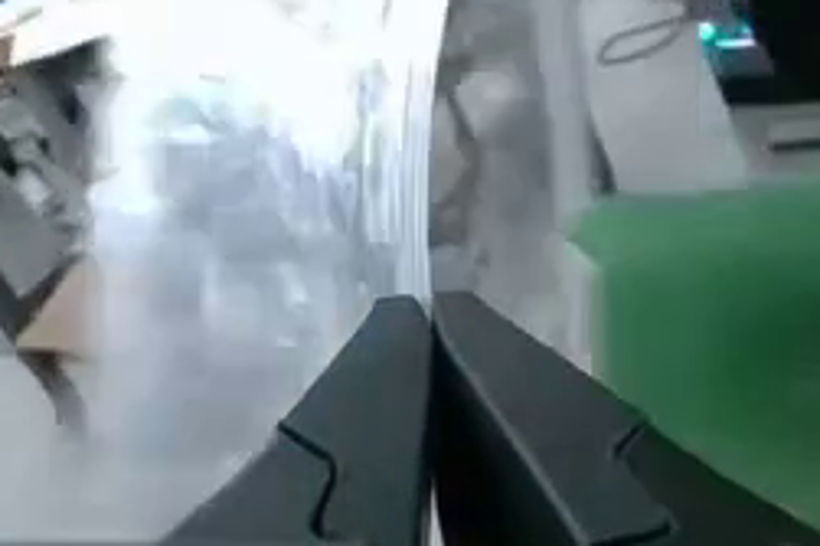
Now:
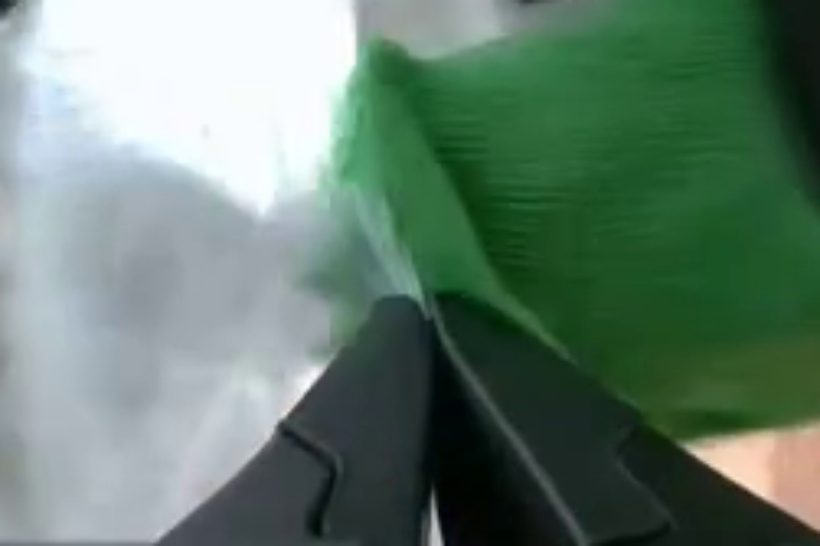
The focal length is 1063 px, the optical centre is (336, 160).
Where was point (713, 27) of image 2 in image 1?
moved
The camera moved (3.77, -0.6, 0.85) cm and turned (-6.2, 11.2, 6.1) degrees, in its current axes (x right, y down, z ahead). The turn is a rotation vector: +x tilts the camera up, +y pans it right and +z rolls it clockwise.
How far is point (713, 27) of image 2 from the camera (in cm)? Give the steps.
Match in image 1: it moved, so can't triangulate
Estimated depth ≈ 12.6 cm
